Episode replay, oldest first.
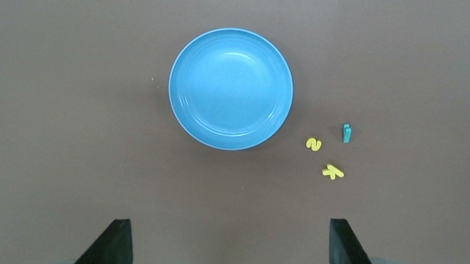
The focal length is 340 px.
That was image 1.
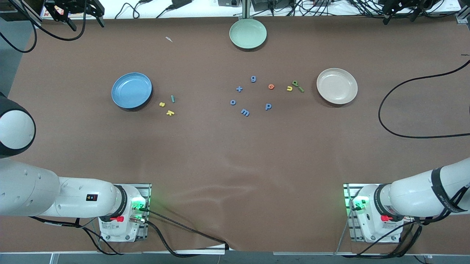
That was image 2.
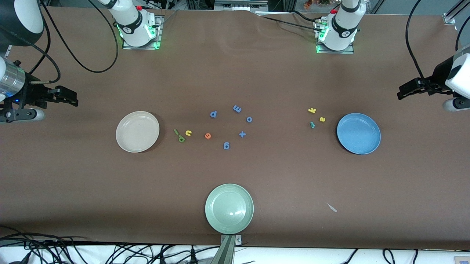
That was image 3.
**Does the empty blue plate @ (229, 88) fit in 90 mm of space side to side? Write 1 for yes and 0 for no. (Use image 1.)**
0

